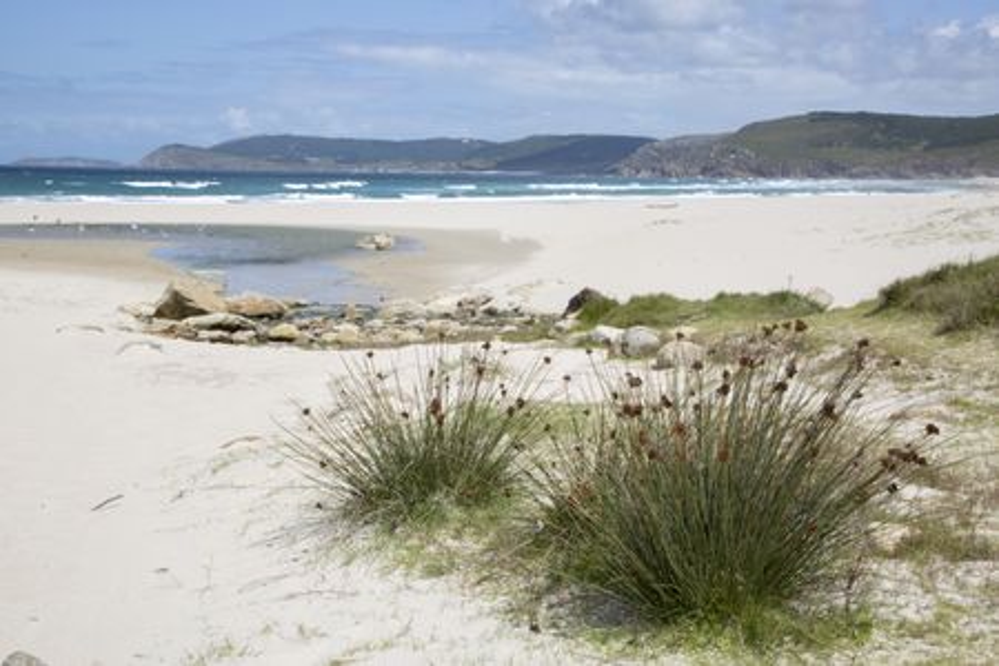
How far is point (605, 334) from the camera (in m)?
11.51
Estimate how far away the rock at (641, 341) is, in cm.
1022.7
